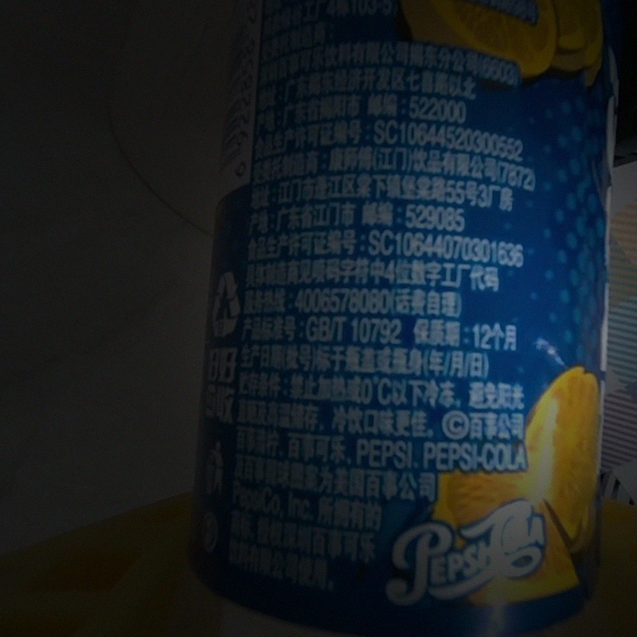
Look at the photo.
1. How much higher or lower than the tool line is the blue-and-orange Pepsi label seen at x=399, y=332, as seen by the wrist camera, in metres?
Up: 0.046 meters
